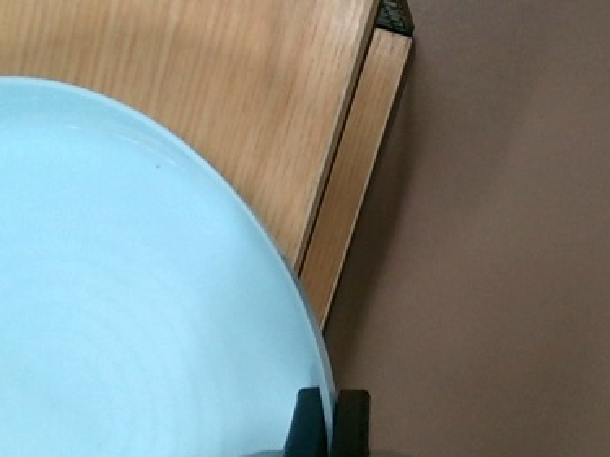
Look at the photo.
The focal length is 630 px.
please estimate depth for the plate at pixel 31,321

18.1cm

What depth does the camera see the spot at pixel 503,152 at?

31.9cm

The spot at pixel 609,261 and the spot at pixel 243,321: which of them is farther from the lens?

The spot at pixel 609,261

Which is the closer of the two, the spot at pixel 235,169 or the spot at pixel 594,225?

The spot at pixel 235,169

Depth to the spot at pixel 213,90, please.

18.2cm

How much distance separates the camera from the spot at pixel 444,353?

34.5cm

